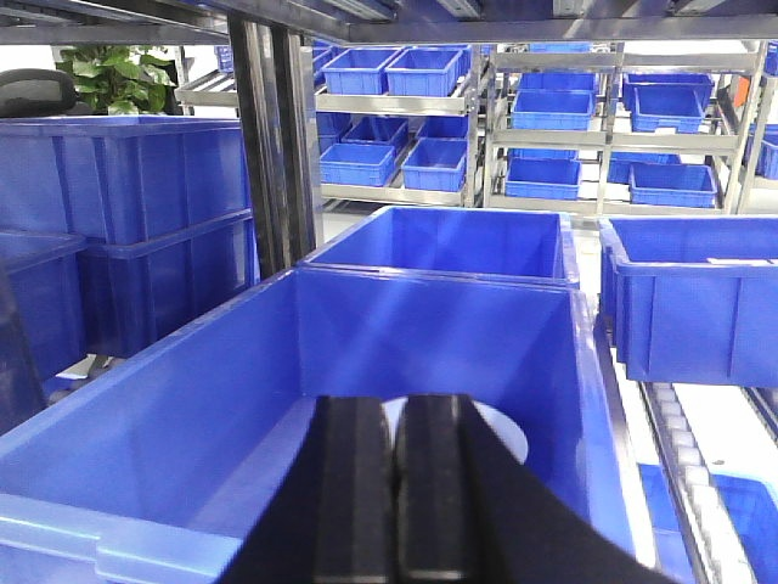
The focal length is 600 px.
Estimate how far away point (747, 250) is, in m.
1.022
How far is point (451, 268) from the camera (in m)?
1.159
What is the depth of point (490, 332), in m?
0.676
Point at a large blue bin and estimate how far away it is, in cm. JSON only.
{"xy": [512, 246], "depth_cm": 112.3}
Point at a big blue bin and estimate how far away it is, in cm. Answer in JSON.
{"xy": [689, 282], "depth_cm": 76.1}
